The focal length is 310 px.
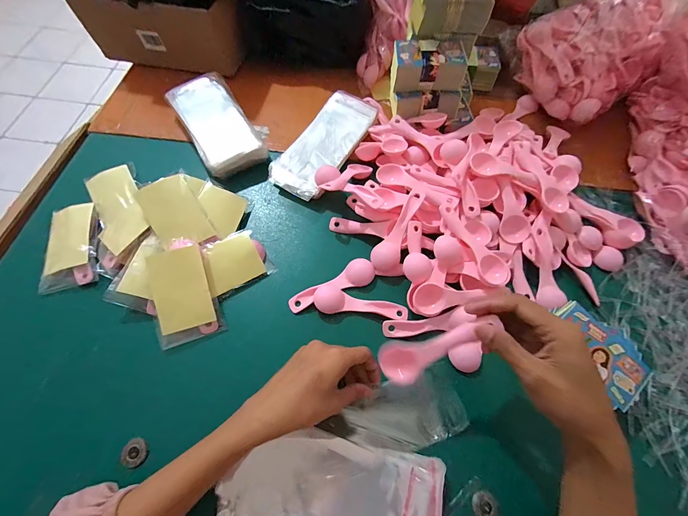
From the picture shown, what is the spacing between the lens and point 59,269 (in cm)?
37.7

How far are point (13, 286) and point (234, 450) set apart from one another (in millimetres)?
364

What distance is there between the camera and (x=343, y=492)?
0.29m

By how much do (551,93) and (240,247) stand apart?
1.785 feet

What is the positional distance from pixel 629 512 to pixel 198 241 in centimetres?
45.0

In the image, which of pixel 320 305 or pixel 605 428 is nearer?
pixel 605 428

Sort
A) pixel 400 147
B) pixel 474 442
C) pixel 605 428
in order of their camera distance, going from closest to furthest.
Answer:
pixel 605 428, pixel 474 442, pixel 400 147

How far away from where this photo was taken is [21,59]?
1.72 meters

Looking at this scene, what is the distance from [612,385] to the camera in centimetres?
30.3

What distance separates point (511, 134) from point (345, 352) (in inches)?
14.82

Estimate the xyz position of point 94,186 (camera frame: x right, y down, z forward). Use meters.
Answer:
(-0.352, -0.101, 0.432)

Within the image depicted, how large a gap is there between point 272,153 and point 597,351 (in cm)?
47.9

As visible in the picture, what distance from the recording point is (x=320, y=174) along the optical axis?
42.3cm

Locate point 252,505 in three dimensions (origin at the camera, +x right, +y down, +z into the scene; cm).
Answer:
(-8.2, 22.2, 27.6)

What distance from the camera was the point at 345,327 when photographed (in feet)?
1.37

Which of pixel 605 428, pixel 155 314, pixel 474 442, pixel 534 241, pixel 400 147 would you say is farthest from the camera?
pixel 400 147

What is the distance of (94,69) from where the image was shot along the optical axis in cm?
184.5

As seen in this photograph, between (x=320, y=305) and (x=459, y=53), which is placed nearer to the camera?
(x=320, y=305)

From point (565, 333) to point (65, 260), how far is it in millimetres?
530

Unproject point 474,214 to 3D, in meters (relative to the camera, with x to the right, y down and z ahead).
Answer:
(0.165, -0.056, 0.388)

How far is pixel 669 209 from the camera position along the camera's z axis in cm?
39.7

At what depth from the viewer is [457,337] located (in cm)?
27.3
